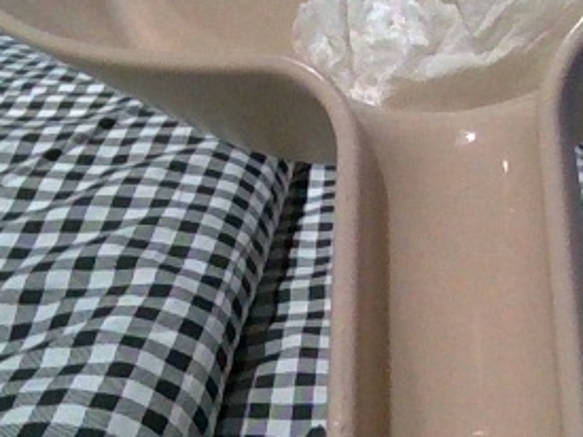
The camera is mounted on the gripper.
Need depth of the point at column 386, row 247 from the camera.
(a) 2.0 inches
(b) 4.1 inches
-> b
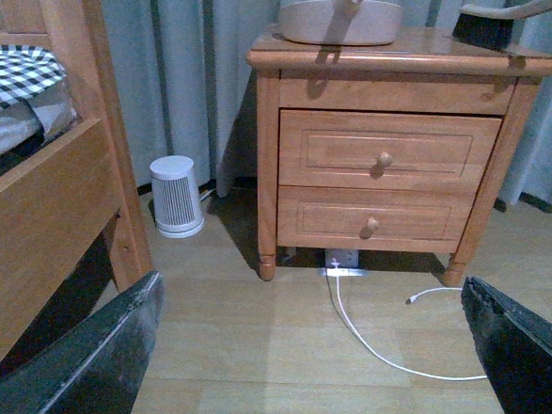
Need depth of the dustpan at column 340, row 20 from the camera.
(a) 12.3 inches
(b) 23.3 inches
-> b
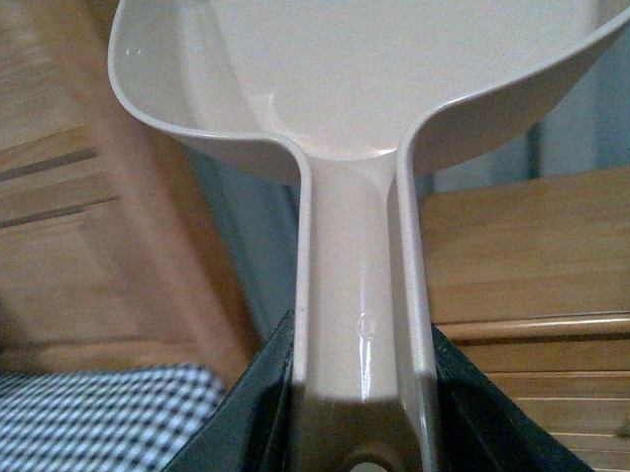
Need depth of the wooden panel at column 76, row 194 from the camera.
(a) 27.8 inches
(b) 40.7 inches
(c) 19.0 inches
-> c
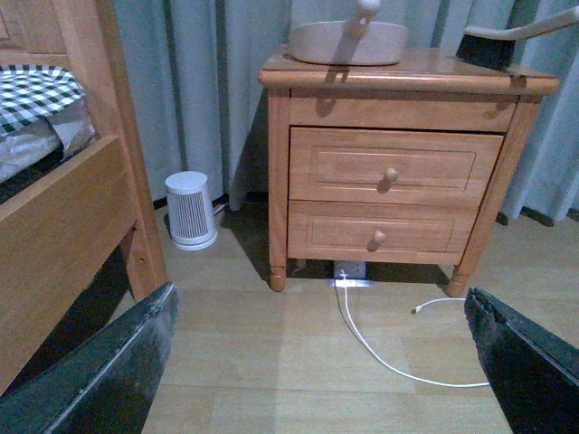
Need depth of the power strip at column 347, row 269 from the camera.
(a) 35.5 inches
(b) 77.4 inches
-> a
